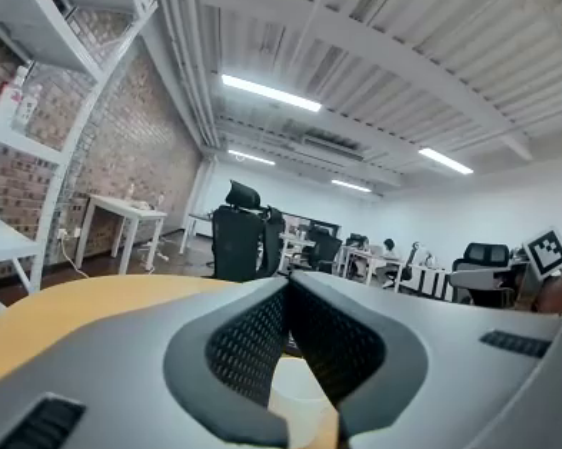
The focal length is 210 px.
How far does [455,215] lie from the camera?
3410mm

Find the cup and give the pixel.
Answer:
[298, 396]

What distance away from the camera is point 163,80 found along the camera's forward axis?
2039 mm

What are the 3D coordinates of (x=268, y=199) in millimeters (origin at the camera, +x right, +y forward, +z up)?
(-276, 4577, 524)

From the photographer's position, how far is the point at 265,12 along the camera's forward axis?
1.197 m

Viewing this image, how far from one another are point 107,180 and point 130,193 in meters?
0.411

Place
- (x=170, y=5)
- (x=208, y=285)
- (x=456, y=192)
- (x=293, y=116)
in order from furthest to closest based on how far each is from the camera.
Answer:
(x=456, y=192) → (x=293, y=116) → (x=170, y=5) → (x=208, y=285)

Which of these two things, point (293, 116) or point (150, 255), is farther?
point (293, 116)

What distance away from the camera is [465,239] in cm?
318.1

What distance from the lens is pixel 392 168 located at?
428.6cm

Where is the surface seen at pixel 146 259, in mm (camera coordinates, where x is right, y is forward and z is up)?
(-1759, 2669, -523)

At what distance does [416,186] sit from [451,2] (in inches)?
149.97

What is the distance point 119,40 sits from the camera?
2.193 ft

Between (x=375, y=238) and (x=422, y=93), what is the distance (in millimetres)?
3438

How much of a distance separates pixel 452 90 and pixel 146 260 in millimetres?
4069

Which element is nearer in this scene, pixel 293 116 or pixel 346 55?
pixel 346 55

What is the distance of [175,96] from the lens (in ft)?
8.167

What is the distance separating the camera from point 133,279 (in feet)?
1.886
